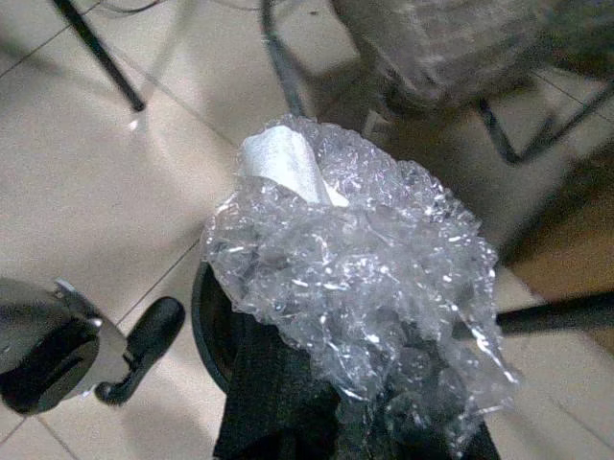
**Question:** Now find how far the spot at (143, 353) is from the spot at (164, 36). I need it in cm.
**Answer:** Looks like 61.8 cm.

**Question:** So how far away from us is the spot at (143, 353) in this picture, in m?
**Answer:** Approximately 0.578 m.

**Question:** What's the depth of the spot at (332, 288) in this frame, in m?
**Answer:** Estimated at 0.070 m.

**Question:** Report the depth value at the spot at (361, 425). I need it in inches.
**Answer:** 2.4 in, roughly.

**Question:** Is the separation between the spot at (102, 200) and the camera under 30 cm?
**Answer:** Nope.

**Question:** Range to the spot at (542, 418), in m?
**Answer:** Estimated at 0.602 m.

